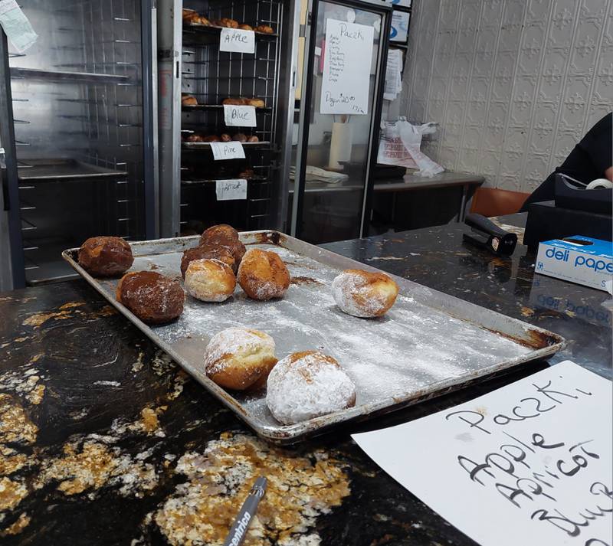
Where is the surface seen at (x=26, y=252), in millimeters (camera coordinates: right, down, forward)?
(-1603, -118, 3109)

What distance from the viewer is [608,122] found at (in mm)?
2984

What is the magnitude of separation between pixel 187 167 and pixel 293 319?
2.48 m

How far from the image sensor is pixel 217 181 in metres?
3.16

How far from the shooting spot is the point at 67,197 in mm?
3170

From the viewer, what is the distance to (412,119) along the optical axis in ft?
15.8

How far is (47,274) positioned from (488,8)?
367 centimetres

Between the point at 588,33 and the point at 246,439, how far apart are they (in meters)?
4.02

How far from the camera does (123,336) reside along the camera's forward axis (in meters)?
0.95

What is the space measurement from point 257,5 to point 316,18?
432 millimetres

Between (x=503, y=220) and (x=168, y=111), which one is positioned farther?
(x=168, y=111)

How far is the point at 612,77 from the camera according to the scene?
141 inches

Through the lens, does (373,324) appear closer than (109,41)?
Yes

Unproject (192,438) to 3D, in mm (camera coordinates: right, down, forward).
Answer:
(-140, 204, 669)

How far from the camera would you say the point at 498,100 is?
4.20 metres

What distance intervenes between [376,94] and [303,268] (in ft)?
8.85

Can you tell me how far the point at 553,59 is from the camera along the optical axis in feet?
12.6

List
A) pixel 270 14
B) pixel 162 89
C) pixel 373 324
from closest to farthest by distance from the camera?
pixel 373 324 → pixel 162 89 → pixel 270 14

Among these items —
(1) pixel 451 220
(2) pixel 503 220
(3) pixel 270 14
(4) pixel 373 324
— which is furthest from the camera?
(1) pixel 451 220

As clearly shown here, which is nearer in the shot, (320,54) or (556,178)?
(556,178)

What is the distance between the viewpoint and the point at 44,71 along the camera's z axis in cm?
240

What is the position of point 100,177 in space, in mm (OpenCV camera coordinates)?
(-1059, -493, 2797)

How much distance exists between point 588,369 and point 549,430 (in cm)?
31
